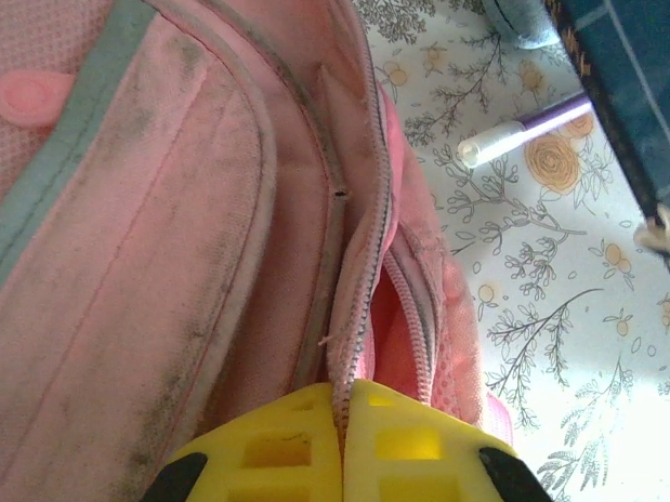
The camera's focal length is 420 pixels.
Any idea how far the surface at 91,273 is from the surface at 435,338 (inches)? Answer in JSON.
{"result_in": 3.5}

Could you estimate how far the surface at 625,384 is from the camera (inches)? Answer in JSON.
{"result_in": 8.8}

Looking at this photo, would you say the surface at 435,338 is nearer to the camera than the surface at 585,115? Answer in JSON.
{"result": true}

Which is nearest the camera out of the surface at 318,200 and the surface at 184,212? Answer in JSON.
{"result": "surface at 184,212"}

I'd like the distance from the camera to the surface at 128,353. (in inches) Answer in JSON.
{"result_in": 3.8}

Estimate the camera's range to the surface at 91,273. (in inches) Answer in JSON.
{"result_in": 3.9}

